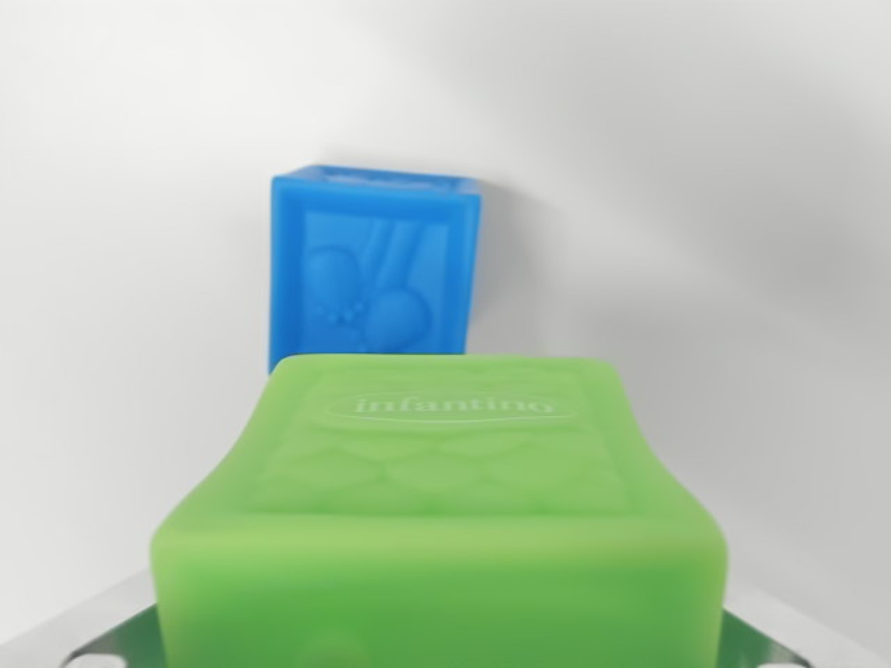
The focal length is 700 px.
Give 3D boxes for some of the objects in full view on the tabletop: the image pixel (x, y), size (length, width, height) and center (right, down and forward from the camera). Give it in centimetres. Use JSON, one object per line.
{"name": "blue toy block", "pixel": [364, 260], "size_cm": [5.2, 4.9, 5.0], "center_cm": [-1.9, -2.3, 20.9]}

